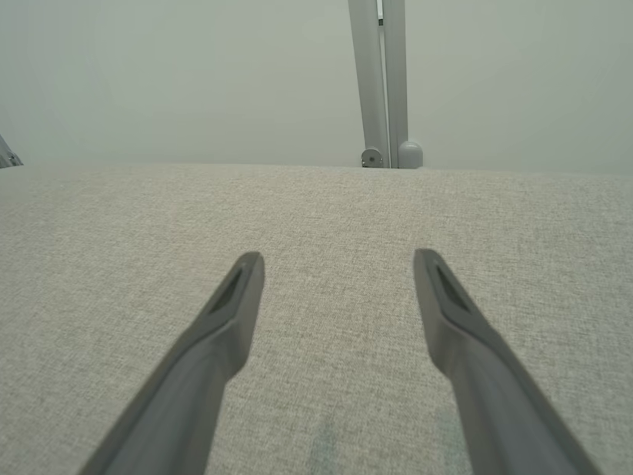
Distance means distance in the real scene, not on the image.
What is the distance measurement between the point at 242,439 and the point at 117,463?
0.356ft

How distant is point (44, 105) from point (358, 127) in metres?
0.72

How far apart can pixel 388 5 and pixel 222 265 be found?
1.465 ft

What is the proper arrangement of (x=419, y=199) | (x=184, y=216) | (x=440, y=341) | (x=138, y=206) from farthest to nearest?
(x=138, y=206) → (x=184, y=216) → (x=419, y=199) → (x=440, y=341)

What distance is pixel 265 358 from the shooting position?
0.589ft

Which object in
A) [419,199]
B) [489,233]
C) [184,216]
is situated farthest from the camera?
[184,216]

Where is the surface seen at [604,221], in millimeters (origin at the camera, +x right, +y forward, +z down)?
(172, 220, -10)

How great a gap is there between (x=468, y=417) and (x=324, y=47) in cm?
57.6

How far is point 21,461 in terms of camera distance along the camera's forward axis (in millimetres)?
161

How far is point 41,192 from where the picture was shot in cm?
39.4

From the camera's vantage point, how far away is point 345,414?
153 mm

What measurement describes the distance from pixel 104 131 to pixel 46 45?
18.6 cm

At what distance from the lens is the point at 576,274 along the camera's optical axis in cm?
19.0

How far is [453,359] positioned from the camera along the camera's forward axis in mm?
82

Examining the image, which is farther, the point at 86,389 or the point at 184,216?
the point at 184,216

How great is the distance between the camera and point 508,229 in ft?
0.74

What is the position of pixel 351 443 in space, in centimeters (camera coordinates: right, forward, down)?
(1.3, 14.4, 7.8)

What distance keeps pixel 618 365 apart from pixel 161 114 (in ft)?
2.58

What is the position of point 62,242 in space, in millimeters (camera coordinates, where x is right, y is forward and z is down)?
(-199, 297, 4)

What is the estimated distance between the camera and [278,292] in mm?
211

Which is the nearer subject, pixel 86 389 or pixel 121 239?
pixel 86 389

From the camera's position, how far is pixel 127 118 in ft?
2.55

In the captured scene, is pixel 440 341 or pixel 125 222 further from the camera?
pixel 125 222
